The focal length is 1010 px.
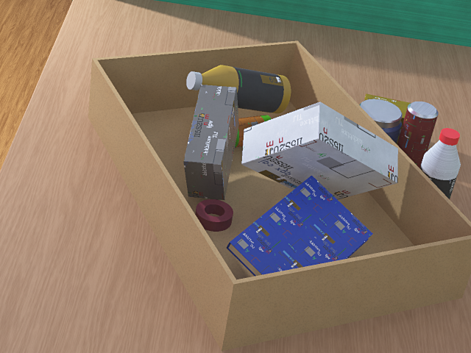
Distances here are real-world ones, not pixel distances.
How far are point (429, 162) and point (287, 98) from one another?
28.2 cm

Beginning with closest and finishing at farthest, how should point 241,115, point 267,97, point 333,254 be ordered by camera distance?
point 333,254, point 267,97, point 241,115

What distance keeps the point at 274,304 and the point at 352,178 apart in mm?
302

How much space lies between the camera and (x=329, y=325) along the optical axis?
56.13 inches

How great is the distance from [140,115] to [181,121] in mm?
74

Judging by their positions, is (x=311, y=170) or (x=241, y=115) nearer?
(x=311, y=170)

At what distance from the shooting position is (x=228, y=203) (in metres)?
1.633

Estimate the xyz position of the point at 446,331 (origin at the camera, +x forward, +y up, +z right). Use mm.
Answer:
(1456, -224, 305)

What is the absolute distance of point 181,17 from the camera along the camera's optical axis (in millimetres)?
2168

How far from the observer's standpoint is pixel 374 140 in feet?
5.078

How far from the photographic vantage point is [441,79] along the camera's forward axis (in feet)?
6.883

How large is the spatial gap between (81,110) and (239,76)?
0.313 meters

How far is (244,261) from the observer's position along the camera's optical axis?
4.756ft

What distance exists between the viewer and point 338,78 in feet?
6.696

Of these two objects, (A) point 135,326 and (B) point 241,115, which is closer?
(A) point 135,326

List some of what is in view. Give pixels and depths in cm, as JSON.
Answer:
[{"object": "bottle", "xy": [248, 87], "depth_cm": 168.8}]

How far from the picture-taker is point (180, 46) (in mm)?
2058

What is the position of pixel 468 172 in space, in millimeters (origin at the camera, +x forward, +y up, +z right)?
(1816, 7, 420)
